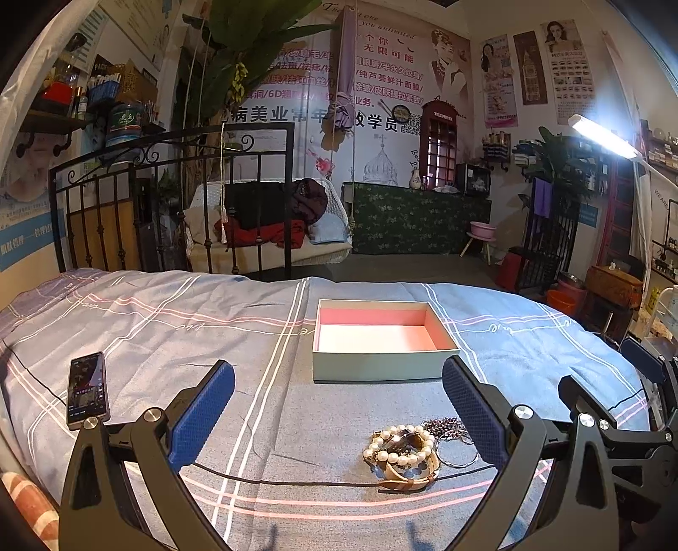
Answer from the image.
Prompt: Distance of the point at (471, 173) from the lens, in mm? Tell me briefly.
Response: The depth of the point at (471, 173) is 2802 millimeters.

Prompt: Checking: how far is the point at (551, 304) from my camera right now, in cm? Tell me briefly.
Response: The range from the camera to the point at (551, 304) is 160.9 centimeters.

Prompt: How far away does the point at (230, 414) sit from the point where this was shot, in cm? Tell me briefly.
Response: Relative to the camera, the point at (230, 414) sits at a depth of 26.0 centimeters.

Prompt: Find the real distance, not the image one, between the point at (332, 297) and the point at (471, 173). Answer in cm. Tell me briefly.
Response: The straight-line distance between the point at (332, 297) and the point at (471, 173) is 317.5 centimeters.

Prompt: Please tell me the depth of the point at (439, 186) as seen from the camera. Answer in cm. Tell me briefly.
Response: Seen from the camera, the point at (439, 186) lies at a depth of 300.1 centimeters.

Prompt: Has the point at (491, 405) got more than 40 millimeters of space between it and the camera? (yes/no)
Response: Yes

